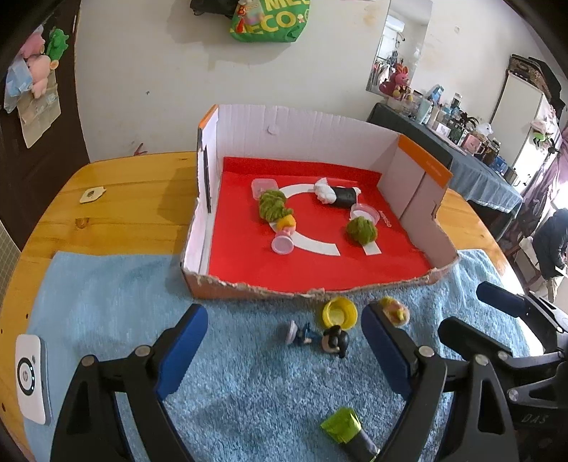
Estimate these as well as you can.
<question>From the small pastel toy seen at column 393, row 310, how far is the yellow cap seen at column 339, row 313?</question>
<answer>5.5 cm</answer>
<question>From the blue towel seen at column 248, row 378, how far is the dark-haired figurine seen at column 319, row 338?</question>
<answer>6.6 cm</answer>
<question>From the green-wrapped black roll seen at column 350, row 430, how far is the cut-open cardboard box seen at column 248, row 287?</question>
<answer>13.5 cm</answer>
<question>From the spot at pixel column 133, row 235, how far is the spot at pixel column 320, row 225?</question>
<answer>22.8 cm</answer>
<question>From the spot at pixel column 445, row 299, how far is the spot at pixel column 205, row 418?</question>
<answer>28.3 cm</answer>
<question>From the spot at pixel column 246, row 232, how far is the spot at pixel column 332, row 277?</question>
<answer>10.2 cm</answer>
